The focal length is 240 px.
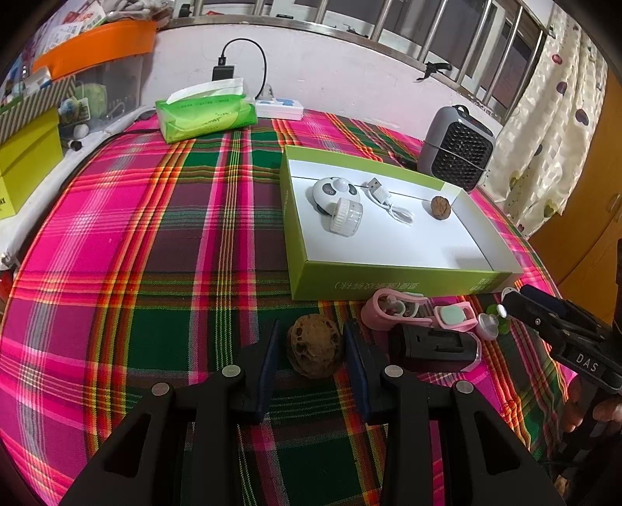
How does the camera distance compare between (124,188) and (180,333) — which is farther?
(124,188)

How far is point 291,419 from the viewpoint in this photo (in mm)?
99

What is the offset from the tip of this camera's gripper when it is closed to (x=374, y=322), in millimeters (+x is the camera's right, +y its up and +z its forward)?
(38, 1, 4)

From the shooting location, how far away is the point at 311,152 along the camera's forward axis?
212 mm

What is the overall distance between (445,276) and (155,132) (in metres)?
0.390

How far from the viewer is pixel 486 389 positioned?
0.414 feet

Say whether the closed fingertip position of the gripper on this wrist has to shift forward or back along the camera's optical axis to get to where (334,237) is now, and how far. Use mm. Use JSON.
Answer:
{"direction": "forward", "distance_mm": 55}

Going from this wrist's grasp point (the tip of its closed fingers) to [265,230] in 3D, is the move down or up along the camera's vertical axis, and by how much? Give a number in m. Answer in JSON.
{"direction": "up", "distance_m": 0.060}

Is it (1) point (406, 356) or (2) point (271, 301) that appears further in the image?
(2) point (271, 301)

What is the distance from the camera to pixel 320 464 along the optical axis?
0.085m

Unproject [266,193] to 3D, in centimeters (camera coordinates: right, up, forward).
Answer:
(-3.9, 6.3, 20.4)

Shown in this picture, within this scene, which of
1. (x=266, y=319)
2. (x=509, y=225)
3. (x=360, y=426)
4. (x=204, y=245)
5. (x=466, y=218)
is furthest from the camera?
(x=509, y=225)

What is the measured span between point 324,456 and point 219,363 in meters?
0.071

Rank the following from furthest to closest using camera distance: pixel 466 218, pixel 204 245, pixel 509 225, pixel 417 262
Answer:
pixel 509 225 → pixel 466 218 → pixel 417 262 → pixel 204 245

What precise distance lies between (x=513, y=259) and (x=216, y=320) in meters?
0.284

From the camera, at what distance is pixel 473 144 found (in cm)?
26.3

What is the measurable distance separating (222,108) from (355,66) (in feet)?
1.204

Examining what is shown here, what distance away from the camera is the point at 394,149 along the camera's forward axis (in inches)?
16.02

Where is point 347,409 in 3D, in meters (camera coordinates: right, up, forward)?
(0.019, -0.075, 0.108)

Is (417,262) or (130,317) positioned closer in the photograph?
(130,317)

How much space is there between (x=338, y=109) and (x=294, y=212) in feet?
1.633

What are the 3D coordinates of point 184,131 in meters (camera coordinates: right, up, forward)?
(-0.156, 0.165, 0.233)

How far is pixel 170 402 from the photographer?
0.057 metres

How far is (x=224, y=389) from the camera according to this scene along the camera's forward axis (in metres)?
0.066

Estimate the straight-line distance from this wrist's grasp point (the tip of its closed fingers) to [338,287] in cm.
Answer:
2.7

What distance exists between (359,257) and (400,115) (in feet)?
1.807

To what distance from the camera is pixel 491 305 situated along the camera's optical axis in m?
0.182
